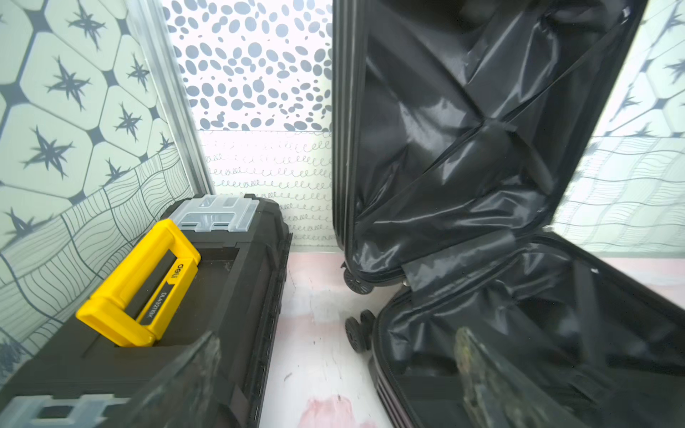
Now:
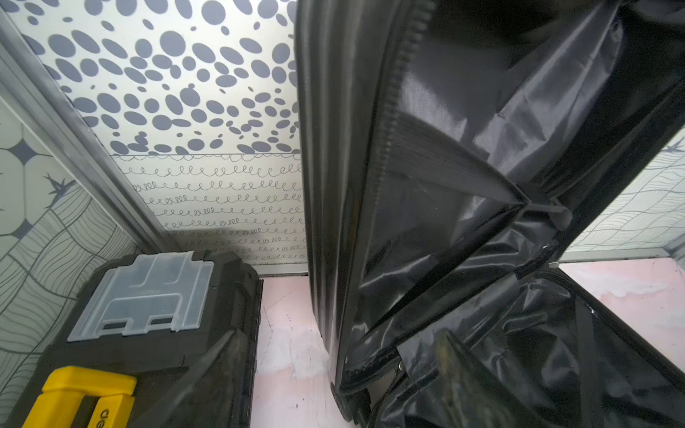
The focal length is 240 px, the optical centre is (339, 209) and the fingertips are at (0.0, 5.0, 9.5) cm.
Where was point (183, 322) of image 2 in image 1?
[236, 226]
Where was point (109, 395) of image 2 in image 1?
[184, 257]
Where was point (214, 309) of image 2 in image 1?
[259, 223]
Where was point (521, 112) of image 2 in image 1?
[485, 81]
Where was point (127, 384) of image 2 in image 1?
[196, 254]
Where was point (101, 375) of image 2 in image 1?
[184, 234]
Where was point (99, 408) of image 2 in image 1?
[177, 262]
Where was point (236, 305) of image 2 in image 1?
[274, 228]
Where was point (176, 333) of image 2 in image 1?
[231, 232]
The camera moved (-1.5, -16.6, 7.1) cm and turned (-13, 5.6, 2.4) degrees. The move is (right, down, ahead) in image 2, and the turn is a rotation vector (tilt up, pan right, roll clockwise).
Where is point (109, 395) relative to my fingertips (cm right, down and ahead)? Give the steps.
Same point in image 1: (184, 257)
Lens distortion: small
Without the rotation = (184, 257) rotated by (13, -5.6, -2.4) degrees = (154, 211)
Shift in y = 211 − 395 = -184 px
Pixels from centre = 211 − 209 = 2 px
Depth = (focal length × move down − pixels from centre × move ahead) ÷ shift = (240 × (-16.6) − 2 × 7.1) ÷ (-184) = (-3984 − 14.2) ÷ (-184) = -3998.2 ÷ (-184) = 21.7 cm
Right of the camera ≈ -20.9 cm
Down from the camera ≈ 15.8 cm
From the fingertips = (right, down, depth) − fingertips = (-20.9, 15.8, 21.7) − (0.0, 5.0, 9.5) = (-20.9, 10.8, 12.2) cm
If I closed now, would that point be between the fingertips? no
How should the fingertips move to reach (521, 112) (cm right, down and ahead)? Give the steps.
Same point in image 1: (485, 81)
Lens distortion: small, but non-square pixels can throw off triangulation
Estimated depth ≈ 23.4 cm
Right of the camera ≈ 17.8 cm
Down from the camera ≈ -8.9 cm
From the fingertips = (right, down, depth) − fingertips = (17.8, -8.9, 23.4) − (0.0, 5.0, 9.5) = (17.8, -13.9, 13.9) cm
If I closed now, would that point be between the fingertips? no
